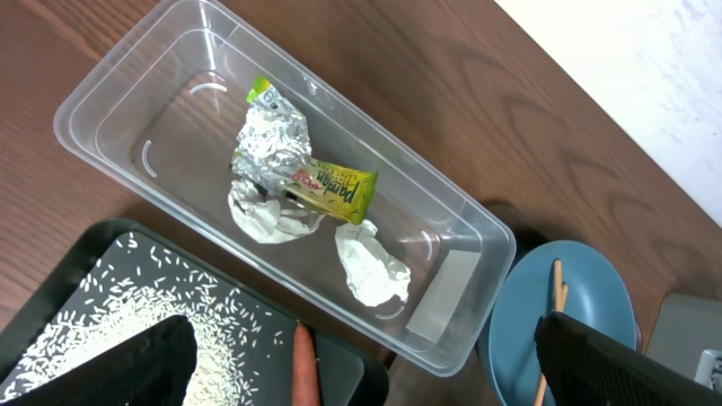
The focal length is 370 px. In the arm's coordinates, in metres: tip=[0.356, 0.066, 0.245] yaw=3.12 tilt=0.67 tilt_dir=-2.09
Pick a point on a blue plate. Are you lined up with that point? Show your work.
Blue plate: pixel (598, 299)
Spot straight below the gripper: (261, 271)
Offset right in the image ≈ 0.380 m
Offset up in the image ≈ -0.034 m
Image right, in the arm's axes = (cos(yaw), sin(yaw)) = (cos(3.12), sin(3.12)) = (-1.000, 0.022)
Image up, in the arm's axes = (-sin(yaw), cos(yaw)) = (-0.022, -1.000)
Move = offset right * image right + offset up * image up = 0.380 * (-1.000, 0.022) + (-0.034) * (-0.022, -1.000) = (-0.379, 0.042) m
Target = tip + move = (0.356, 0.066) + (-0.379, 0.042) = (-0.023, 0.108) m
Distance to move = sqrt((-0.379)^2 + 0.042^2) = 0.381 m
Lined up (within 0.02 m)? 0.381 >= 0.02, so no
